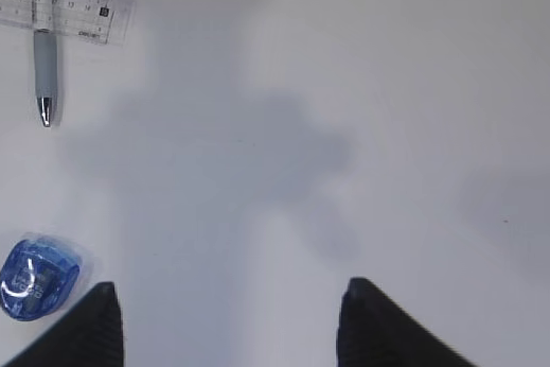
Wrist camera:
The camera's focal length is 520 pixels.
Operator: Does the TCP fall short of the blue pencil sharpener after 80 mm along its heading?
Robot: Yep.
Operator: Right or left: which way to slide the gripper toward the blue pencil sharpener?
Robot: left
